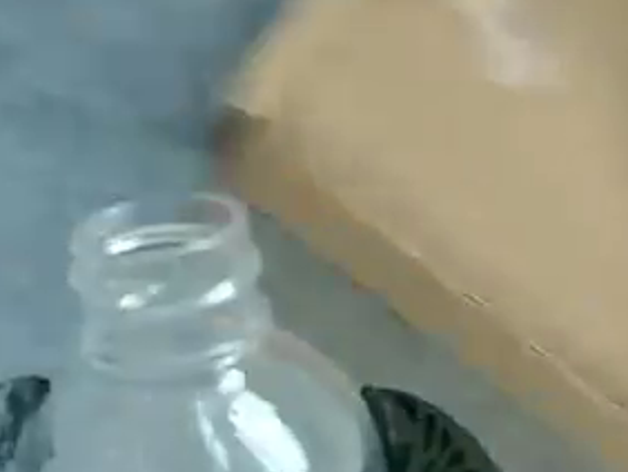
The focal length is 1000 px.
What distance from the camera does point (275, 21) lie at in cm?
25.2

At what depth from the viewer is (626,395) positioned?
0.246 meters

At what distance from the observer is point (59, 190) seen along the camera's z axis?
0.229 meters

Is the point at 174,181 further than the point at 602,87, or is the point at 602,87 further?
the point at 602,87

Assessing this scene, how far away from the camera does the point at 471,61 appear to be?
0.260 meters

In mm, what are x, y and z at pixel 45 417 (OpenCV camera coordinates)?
(-29, 20, 108)

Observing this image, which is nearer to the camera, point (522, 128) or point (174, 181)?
point (174, 181)

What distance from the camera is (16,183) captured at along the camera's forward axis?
22.7cm

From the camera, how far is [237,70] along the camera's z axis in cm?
24.7

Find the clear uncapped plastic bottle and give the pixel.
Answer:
(168, 277)

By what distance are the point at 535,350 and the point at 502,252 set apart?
0.045 meters

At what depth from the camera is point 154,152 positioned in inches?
9.31

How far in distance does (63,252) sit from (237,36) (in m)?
0.070

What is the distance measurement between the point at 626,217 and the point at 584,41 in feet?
0.158

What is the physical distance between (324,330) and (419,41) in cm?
7.9

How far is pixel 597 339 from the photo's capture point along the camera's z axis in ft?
0.816

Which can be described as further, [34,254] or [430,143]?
[430,143]

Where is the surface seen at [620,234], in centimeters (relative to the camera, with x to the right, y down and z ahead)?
(7.6, 0.0, 25.7)
